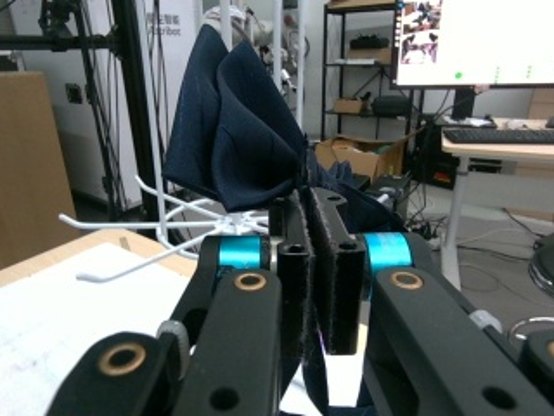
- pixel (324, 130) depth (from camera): 3.34 metres.
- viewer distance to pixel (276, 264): 0.09 metres.
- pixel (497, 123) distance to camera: 1.52 metres.
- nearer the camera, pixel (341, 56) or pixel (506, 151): Pixel (506, 151).
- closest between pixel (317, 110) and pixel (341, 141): Pixel (341, 141).
